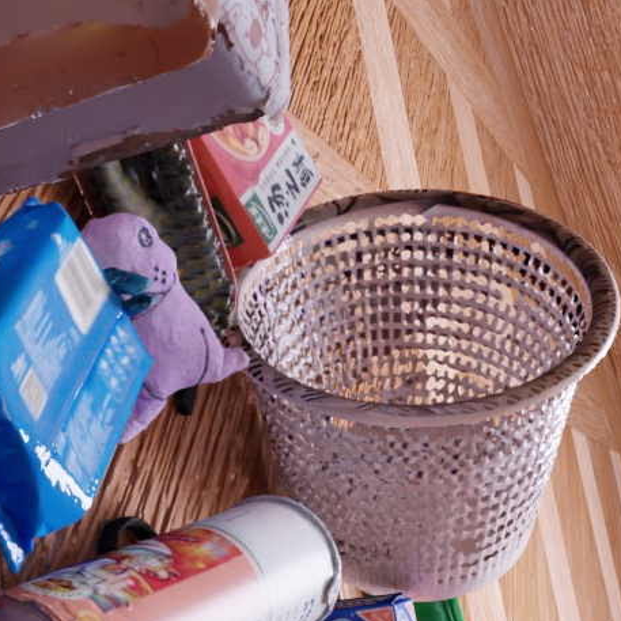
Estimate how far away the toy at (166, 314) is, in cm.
61.9
